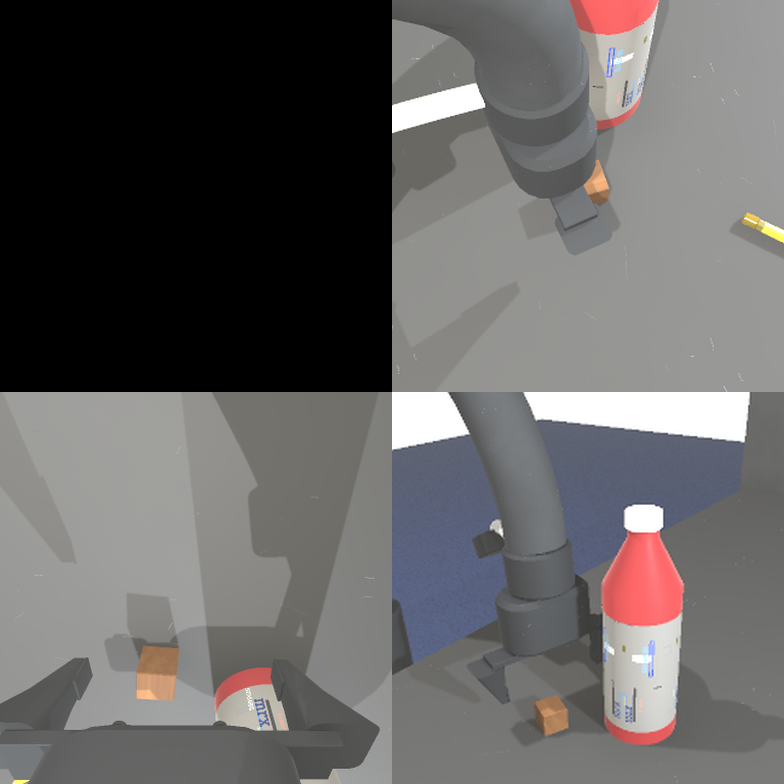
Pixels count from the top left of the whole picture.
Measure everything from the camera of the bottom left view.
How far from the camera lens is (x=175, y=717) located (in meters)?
0.210

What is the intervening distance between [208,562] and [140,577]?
1.59 inches

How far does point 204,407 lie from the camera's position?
0.106 meters

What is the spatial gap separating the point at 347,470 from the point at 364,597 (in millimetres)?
79

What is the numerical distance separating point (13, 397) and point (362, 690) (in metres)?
0.277

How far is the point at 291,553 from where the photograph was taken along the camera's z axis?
138 mm

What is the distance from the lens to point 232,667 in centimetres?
18.1

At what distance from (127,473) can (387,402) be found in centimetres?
11.8

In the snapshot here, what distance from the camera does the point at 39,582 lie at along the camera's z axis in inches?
5.83

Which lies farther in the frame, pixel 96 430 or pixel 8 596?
pixel 8 596

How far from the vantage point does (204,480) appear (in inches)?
4.72

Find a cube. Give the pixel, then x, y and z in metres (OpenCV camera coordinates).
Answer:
(156, 673), at (-0.023, 0.051, 0.152)

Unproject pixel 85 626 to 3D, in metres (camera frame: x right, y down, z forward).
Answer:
(-0.071, 0.025, 0.164)

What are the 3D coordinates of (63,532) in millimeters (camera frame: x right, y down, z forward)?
(-69, -29, 133)

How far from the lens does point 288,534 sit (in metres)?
0.132

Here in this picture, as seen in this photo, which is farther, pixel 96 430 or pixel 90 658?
pixel 90 658

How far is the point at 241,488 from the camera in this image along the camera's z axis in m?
0.122

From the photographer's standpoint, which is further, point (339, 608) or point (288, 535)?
point (339, 608)
